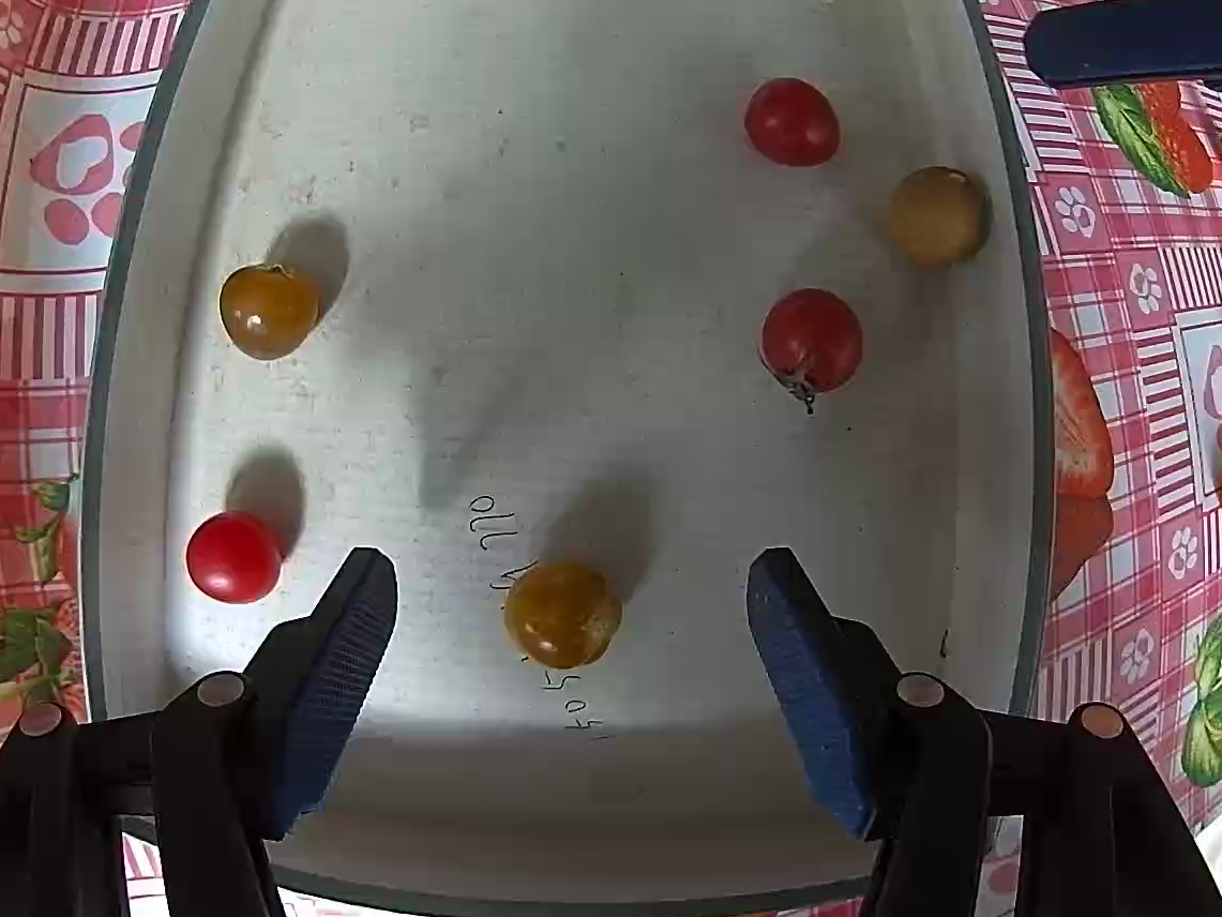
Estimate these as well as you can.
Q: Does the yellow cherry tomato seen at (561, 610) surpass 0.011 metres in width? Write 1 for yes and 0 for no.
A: 1
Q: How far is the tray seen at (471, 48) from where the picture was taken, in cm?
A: 16.3 centimetres
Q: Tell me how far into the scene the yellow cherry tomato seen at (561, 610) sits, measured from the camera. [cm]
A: 12.4 centimetres
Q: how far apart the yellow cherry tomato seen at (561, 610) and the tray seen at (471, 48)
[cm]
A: 14.4 centimetres
